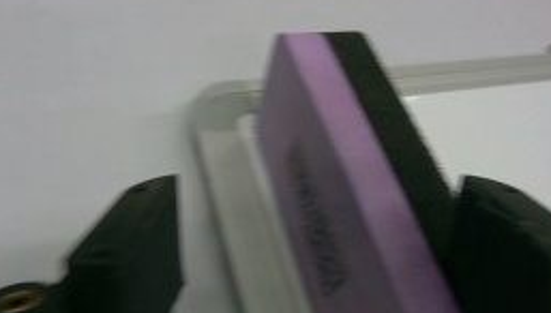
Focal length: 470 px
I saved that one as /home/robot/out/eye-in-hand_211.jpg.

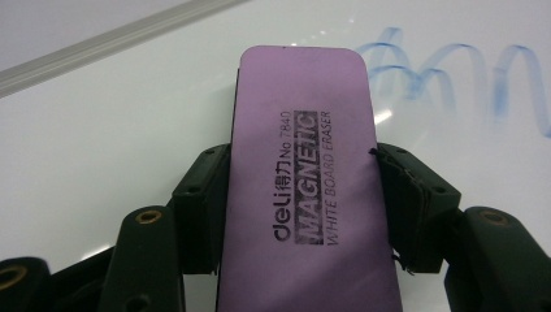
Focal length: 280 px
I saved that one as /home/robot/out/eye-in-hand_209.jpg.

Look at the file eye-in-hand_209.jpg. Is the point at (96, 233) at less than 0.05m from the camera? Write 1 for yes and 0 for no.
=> 0
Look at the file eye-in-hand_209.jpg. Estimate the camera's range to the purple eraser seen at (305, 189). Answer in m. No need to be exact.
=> 0.08m
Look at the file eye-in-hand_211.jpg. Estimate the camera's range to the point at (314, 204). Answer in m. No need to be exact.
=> 0.13m
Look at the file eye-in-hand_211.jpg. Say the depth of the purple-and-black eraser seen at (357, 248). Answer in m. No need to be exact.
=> 0.11m
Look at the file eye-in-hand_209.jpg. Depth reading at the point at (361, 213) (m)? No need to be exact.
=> 0.08m
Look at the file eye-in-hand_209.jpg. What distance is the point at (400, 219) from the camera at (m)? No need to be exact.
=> 0.07m
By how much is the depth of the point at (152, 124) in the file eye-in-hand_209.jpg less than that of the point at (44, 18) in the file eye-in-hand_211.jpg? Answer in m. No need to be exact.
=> 0.08m
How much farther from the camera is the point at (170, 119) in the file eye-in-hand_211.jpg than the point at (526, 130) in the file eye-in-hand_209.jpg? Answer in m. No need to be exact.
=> 0.06m
